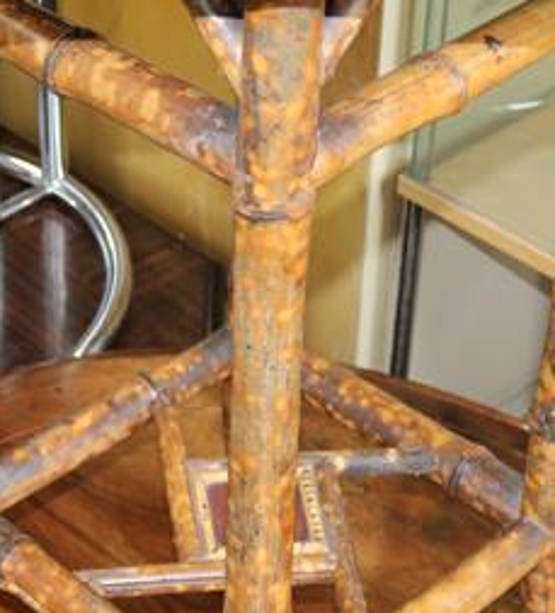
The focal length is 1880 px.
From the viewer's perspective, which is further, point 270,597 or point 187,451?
point 187,451

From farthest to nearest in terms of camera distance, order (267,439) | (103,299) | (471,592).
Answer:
1. (103,299)
2. (471,592)
3. (267,439)

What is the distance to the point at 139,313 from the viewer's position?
212 cm

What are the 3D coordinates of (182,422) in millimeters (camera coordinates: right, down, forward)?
(-74, 91, 1475)

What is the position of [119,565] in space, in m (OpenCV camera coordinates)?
(-0.11, 0.18, 1.32)

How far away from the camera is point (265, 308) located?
88 cm

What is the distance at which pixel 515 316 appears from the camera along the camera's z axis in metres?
2.29

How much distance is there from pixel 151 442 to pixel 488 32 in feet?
2.00

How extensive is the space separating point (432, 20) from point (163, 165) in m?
0.48

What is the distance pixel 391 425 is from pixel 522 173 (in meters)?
0.71

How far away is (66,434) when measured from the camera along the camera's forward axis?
4.06 feet

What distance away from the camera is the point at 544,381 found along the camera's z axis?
118cm

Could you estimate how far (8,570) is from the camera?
3.77 feet

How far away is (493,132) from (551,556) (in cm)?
86

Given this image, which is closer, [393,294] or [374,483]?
[374,483]

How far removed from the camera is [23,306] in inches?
79.1

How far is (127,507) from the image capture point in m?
1.39

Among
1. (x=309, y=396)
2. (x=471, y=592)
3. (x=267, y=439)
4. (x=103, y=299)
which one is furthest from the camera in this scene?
(x=103, y=299)

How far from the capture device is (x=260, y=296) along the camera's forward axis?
2.87ft

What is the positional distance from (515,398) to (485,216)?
0.52 m

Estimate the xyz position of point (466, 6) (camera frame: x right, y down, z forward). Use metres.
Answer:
(0.19, -0.30, 1.89)

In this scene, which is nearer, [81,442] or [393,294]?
[81,442]

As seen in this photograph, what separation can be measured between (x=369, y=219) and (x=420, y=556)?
2.48 feet
